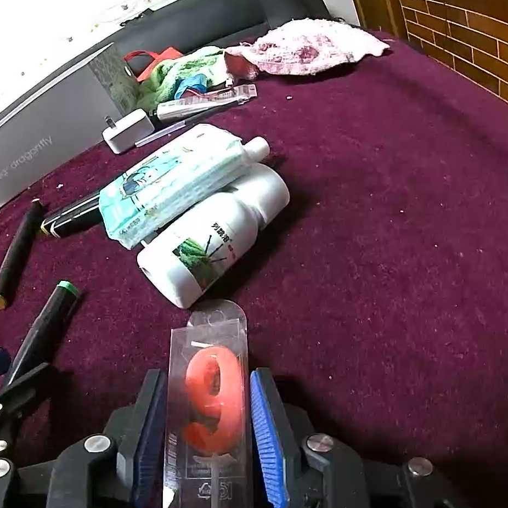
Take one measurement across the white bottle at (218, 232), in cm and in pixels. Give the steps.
Real size: about 3.1 cm
Opposite edges: (193, 207), (241, 255)
Size in the image = sqrt((241 - 193)^2 + (255 - 207)^2) = 68 px
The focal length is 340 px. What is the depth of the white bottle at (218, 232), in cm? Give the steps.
Distance from the camera = focal length * real size / size in the image = 340 * 3.1 / 68 = 15.5 cm
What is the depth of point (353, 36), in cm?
24.1
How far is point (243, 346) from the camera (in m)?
0.123
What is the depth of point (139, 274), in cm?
19.4
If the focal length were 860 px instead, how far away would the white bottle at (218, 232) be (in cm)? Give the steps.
Distance from the camera = focal length * real size / size in the image = 860 * 3.1 / 68 = 39.2 cm
